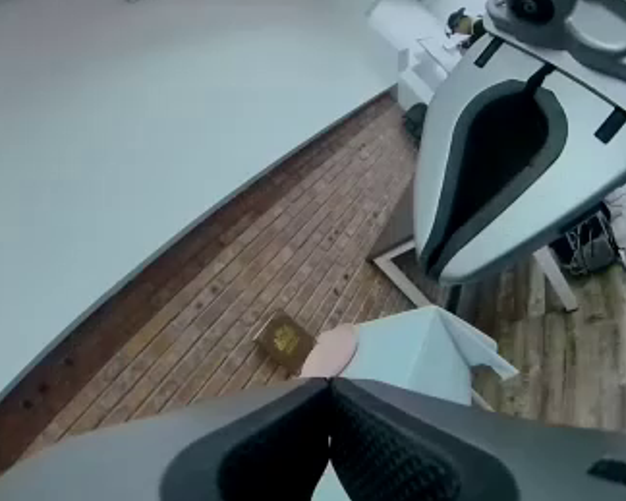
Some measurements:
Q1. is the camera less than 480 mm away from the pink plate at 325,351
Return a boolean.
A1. false

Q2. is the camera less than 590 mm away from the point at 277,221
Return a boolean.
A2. false

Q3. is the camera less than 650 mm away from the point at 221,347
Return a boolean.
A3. false

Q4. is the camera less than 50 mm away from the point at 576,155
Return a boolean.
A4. false

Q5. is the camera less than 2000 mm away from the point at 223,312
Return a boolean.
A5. true

